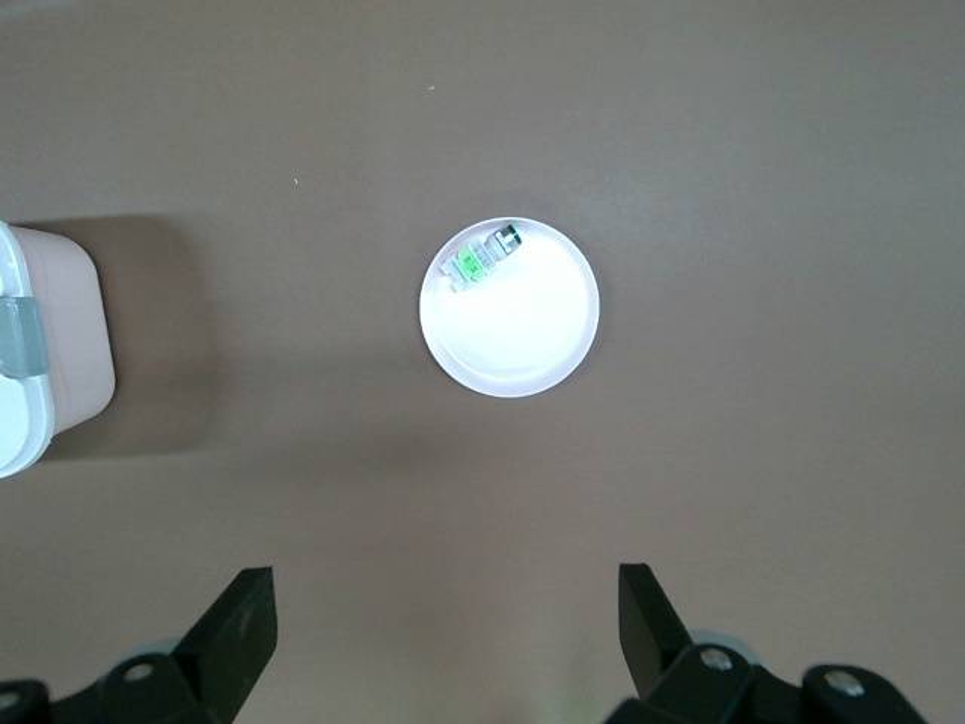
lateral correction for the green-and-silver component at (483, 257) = right
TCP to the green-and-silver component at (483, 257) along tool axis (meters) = 0.434
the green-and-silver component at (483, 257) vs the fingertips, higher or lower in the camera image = higher
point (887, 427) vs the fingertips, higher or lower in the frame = higher
